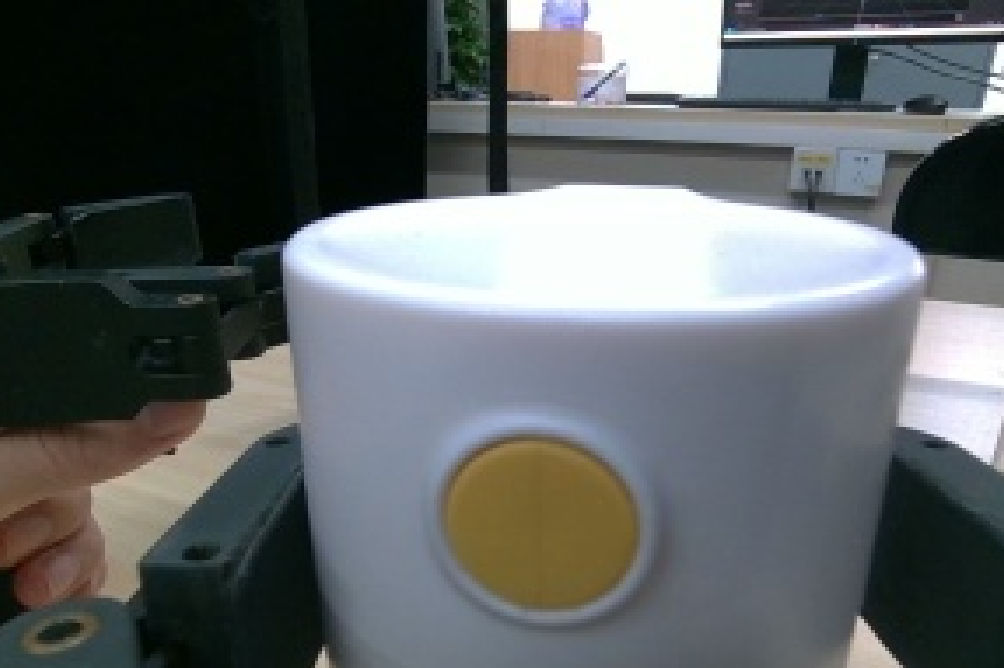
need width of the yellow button Approximately 1.5 centimeters
